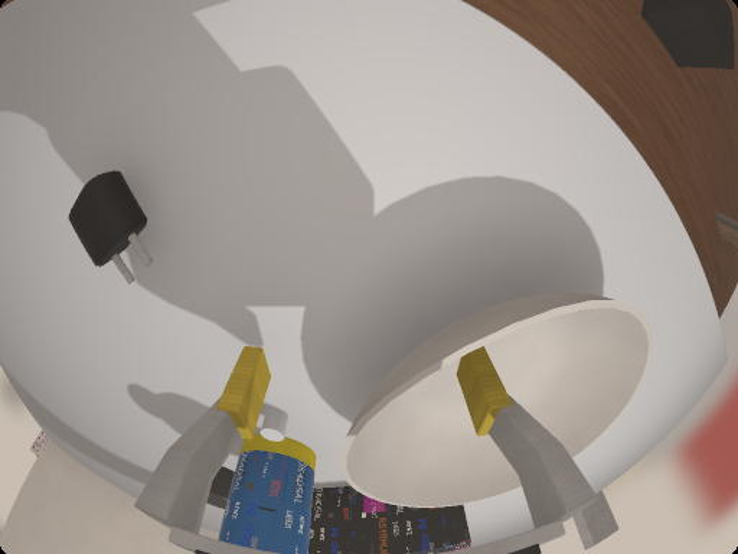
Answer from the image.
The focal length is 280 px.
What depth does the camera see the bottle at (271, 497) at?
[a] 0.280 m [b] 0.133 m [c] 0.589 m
[b]
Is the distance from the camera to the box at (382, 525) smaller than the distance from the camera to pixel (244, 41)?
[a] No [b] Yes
[a]
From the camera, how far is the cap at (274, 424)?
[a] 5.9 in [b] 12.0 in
[a]
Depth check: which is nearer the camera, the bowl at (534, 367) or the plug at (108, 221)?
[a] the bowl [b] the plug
[b]
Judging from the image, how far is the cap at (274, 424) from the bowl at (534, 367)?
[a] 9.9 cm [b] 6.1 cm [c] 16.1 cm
[c]
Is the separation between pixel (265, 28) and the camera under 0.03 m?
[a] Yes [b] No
[b]
